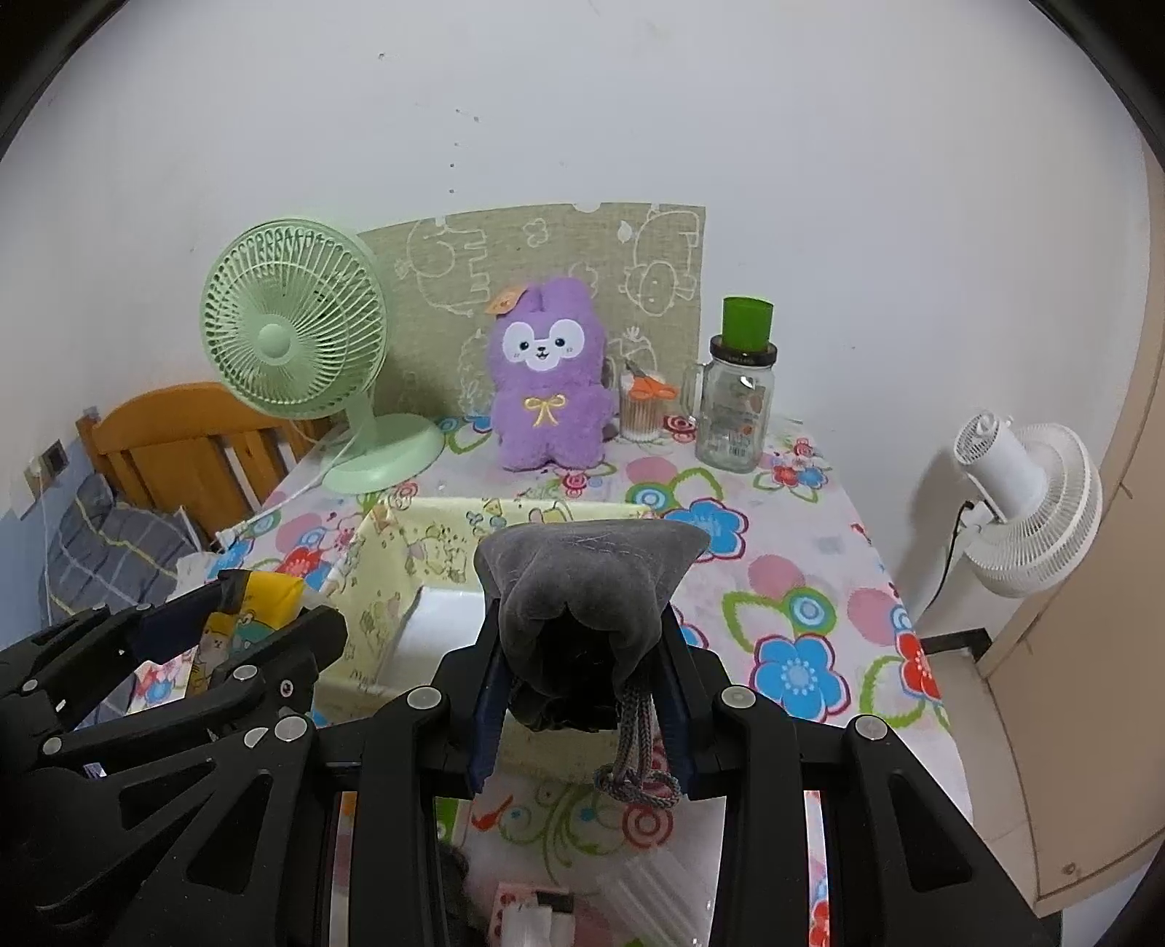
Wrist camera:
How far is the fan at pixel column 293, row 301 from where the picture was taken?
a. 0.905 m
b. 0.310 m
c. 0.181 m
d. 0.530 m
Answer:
b. 0.310 m
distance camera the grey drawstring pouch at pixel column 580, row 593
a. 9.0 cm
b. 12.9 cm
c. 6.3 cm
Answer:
a. 9.0 cm
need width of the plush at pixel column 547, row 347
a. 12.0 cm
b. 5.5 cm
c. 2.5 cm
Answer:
a. 12.0 cm
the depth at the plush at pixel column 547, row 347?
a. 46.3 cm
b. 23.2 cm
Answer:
a. 46.3 cm
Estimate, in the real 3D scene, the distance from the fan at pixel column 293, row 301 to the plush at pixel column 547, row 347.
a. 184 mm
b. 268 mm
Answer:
b. 268 mm
